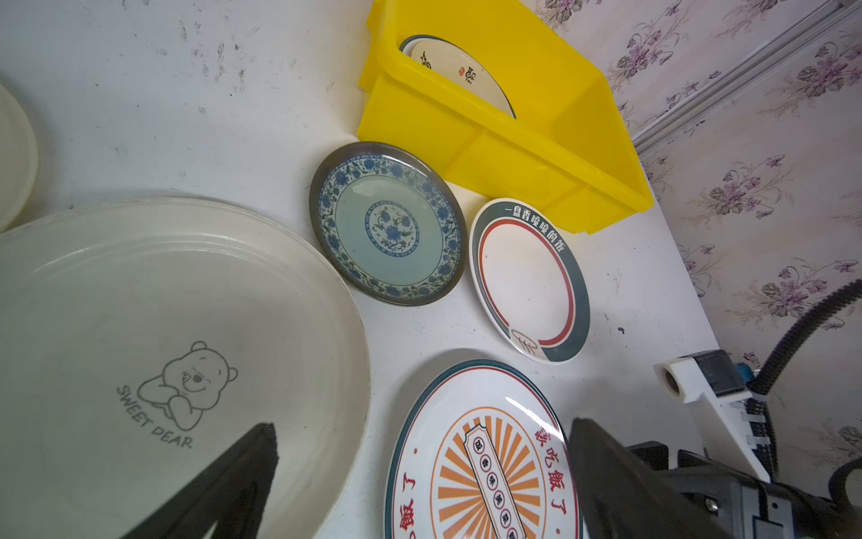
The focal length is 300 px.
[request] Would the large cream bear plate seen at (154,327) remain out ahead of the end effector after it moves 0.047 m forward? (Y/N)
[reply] Y
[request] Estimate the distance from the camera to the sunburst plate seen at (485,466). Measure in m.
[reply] 0.238 m
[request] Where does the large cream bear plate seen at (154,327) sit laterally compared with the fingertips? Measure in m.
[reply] 0.151 m left
